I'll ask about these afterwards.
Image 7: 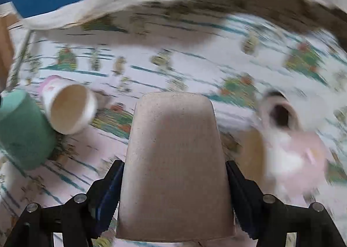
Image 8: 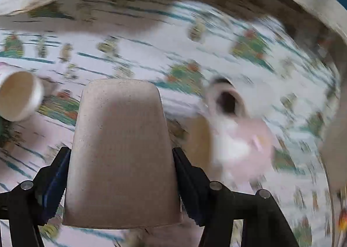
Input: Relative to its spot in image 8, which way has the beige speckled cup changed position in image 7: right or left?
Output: right
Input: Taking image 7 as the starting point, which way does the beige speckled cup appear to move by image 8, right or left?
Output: left
